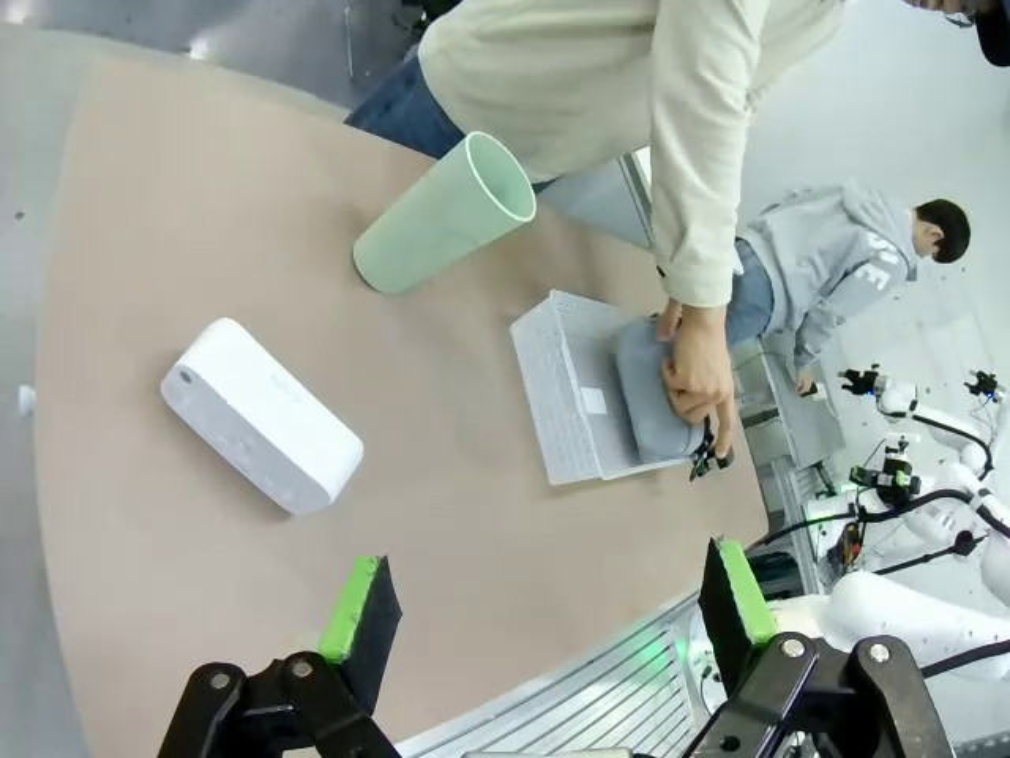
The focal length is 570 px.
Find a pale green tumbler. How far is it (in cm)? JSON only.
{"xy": [475, 196], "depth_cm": 42.9}
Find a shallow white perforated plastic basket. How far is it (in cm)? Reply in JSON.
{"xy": [562, 340], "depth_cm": 59.9}
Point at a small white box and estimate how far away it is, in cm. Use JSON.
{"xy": [226, 387], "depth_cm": 31.7}
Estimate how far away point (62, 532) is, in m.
0.269
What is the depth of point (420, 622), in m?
0.443
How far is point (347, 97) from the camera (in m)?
2.015
